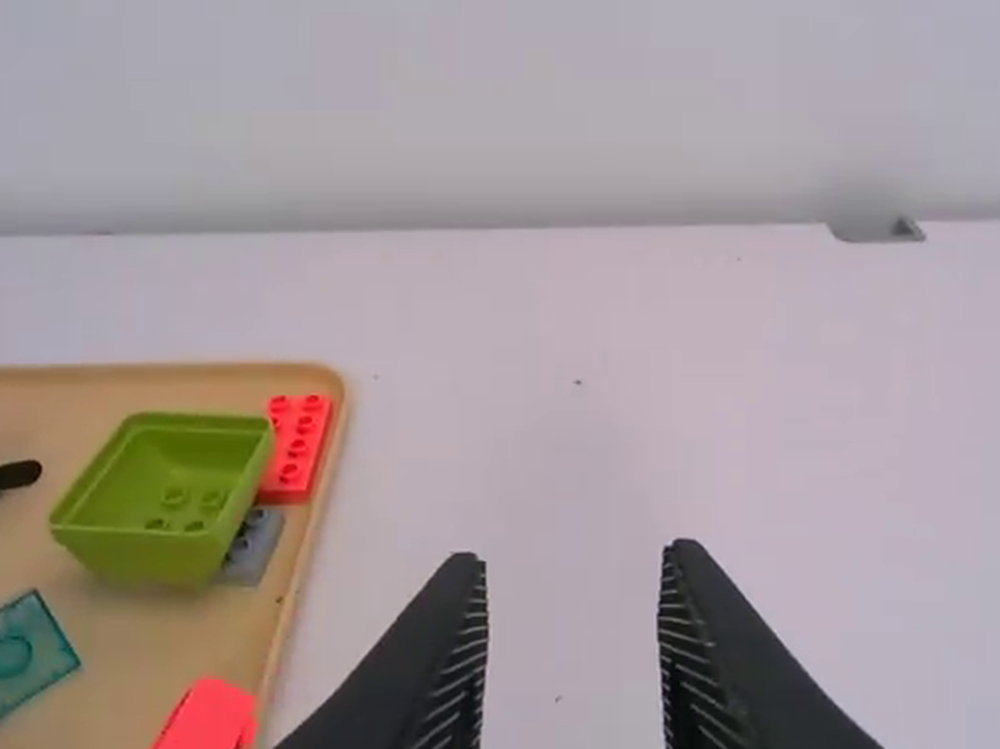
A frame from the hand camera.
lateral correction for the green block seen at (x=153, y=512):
left
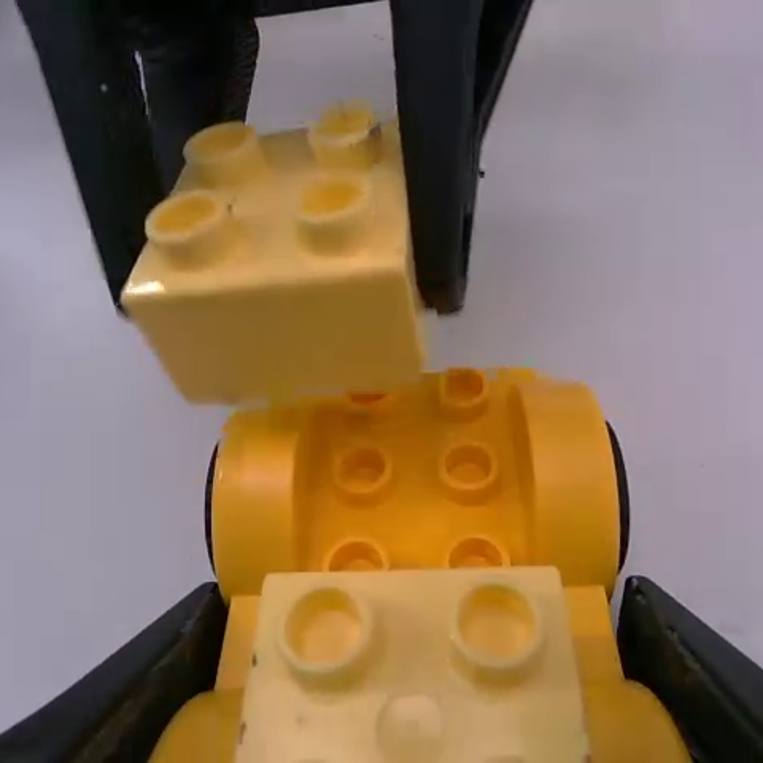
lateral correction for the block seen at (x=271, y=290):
left
